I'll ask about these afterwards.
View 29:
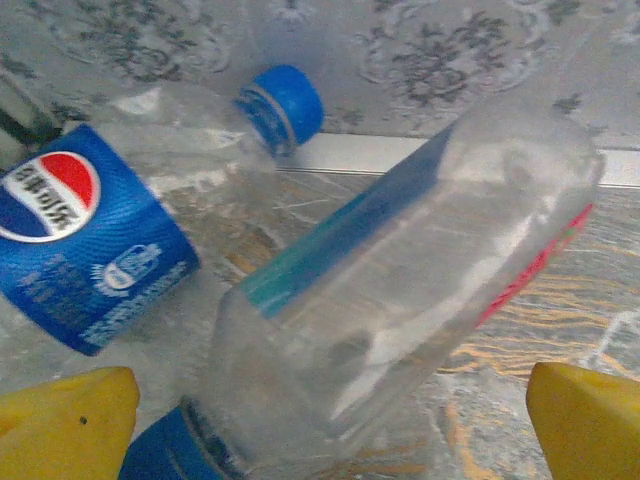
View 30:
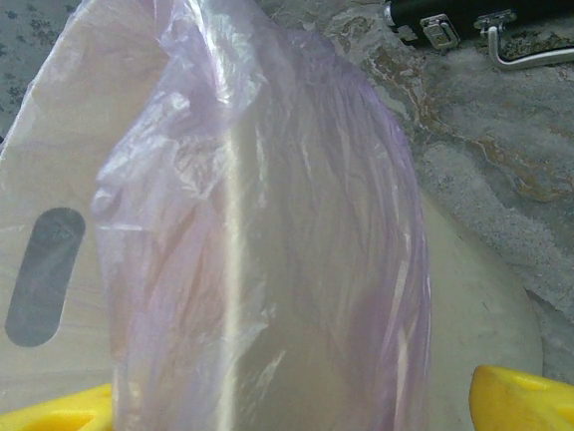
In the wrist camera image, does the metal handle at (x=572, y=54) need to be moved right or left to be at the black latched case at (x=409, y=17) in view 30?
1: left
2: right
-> 1
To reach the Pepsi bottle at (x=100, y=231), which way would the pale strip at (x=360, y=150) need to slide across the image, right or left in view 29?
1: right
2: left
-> 2
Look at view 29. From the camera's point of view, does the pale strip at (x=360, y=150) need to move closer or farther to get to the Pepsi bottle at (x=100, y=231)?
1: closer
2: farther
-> 1
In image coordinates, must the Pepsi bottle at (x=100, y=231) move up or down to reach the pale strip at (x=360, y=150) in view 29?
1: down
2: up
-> 2
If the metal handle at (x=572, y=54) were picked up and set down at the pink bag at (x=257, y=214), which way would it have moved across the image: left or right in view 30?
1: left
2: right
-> 1
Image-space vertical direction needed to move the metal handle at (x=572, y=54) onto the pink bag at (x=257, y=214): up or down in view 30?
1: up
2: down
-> 2
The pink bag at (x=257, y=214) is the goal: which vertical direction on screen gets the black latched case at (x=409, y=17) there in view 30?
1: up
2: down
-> 2
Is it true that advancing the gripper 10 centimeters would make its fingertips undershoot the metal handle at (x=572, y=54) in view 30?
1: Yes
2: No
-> 1
